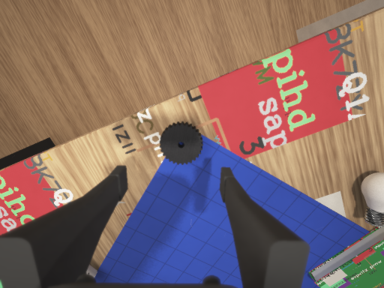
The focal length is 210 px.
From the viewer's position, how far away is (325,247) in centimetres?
24.2

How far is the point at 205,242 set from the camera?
24.0 centimetres

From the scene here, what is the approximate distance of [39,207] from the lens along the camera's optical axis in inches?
8.96

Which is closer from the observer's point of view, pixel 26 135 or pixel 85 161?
pixel 85 161

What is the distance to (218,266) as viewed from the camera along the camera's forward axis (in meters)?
0.251

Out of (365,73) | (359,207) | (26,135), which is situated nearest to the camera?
(365,73)

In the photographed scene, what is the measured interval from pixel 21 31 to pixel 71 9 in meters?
0.230

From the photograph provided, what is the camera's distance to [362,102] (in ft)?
0.628

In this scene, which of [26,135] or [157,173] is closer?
[157,173]

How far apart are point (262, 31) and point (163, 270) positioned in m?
0.908

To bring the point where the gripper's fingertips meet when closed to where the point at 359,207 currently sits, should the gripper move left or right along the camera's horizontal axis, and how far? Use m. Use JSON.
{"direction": "right", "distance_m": 0.195}

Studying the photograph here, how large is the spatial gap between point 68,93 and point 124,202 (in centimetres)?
89.2

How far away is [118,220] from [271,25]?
919 mm

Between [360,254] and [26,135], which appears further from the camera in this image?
[26,135]

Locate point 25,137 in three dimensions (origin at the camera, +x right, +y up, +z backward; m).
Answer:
(-0.789, 0.030, -0.989)

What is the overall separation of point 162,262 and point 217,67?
80.6cm

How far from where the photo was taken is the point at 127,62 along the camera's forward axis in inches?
34.76

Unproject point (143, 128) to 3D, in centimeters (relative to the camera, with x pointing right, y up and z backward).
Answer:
(-4.7, 1.5, -19.9)

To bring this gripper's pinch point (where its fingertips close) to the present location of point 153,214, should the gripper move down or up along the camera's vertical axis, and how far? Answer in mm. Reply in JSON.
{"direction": "down", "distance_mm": 53}

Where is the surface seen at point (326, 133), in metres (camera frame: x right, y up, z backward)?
(0.130, 0.010, -0.200)

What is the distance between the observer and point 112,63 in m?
0.884

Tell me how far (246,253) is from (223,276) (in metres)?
0.210

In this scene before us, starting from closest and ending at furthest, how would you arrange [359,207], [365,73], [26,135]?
[365,73] < [359,207] < [26,135]

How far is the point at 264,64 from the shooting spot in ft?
0.593

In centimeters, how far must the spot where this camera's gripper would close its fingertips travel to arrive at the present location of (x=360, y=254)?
23.3

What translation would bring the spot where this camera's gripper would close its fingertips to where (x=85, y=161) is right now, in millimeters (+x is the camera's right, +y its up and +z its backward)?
(-94, 7, -62)

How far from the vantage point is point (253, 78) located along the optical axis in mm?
185
